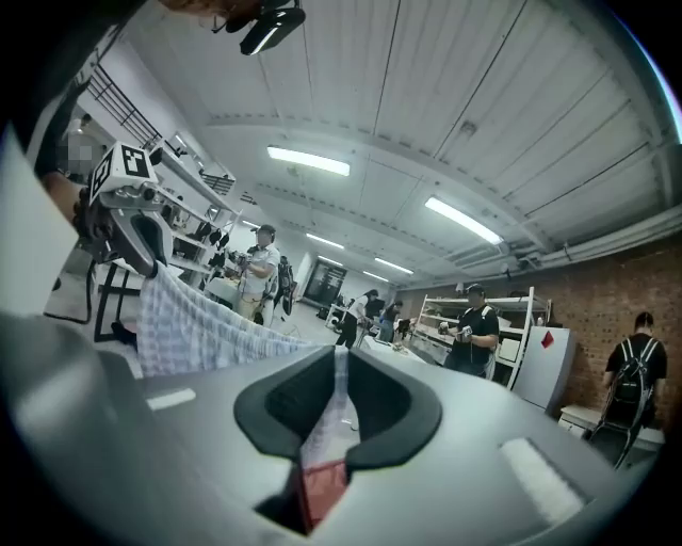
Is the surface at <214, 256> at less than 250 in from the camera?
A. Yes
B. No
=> A
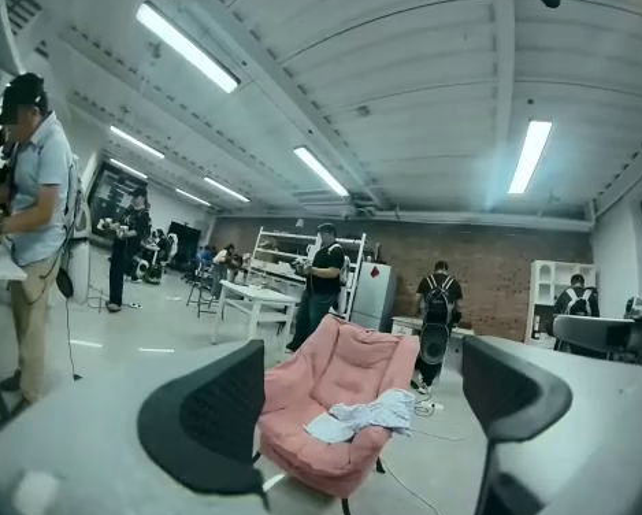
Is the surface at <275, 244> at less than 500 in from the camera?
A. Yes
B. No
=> A
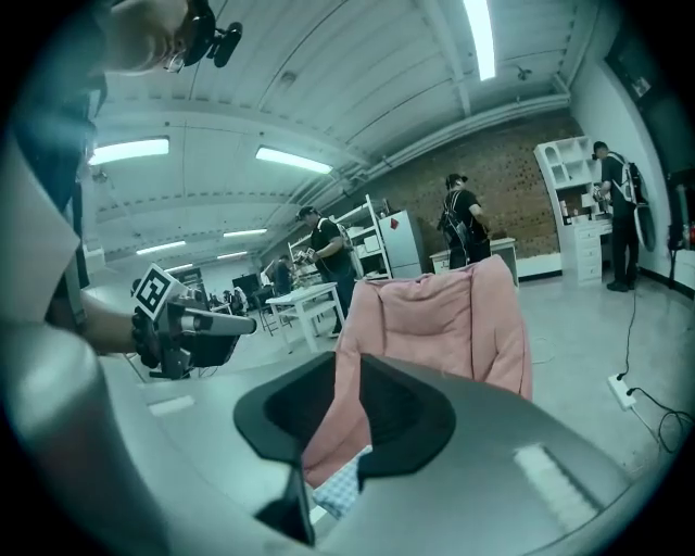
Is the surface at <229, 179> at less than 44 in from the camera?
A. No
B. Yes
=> A
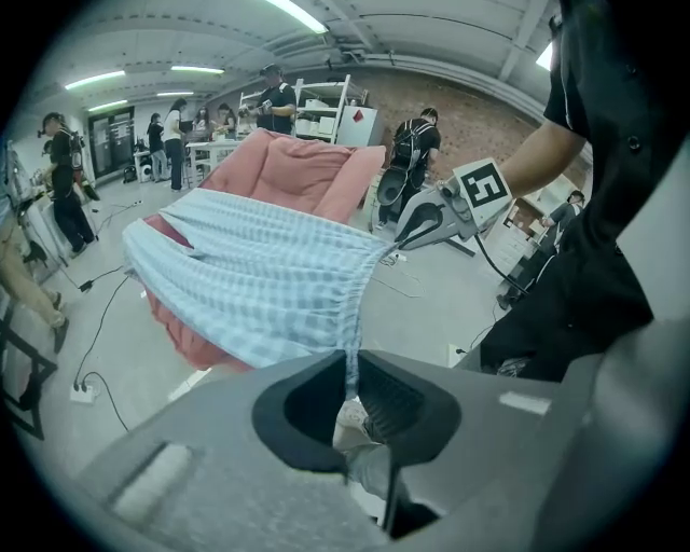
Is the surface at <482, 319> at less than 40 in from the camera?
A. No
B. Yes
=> A
